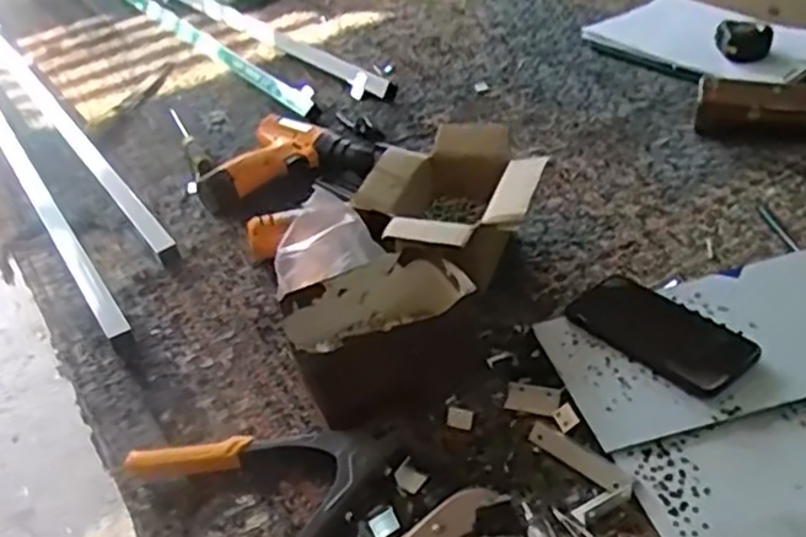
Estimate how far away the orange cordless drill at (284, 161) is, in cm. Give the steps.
Edges: (197, 196), (373, 145)
True span: about 25.3 cm
Span in the image = sqrt((373 - 197)^2 + (196 - 145)^2) = 183 px
Focal length: about 740 px
Depth = focal length * true span / span in the image = 740 * 25.3 / 183 = 102.3 cm
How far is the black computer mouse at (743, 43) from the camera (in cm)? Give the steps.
Edges: (714, 39), (772, 39)
True span: about 8.8 cm
Span in the image = 772 - 714 = 58 px
Depth = focal length * true span / span in the image = 740 * 8.8 / 58 = 112.3 cm
